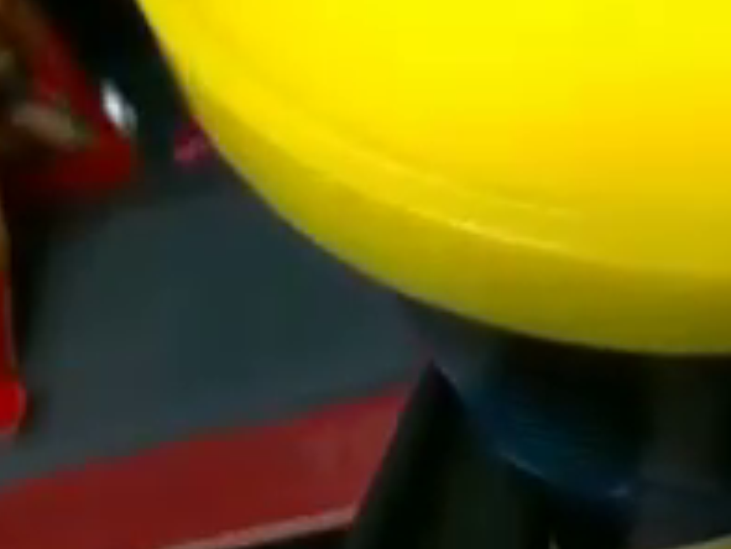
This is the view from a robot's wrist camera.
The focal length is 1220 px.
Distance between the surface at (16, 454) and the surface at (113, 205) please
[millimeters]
Approx. 141mm
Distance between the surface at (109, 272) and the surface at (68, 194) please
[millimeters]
Approx. 78mm
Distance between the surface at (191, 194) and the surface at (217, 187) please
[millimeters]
Approx. 13mm
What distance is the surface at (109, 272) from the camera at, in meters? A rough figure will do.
Approx. 0.52m
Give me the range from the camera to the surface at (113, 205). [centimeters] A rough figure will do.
Approx. 56cm
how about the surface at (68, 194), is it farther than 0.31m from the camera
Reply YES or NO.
YES
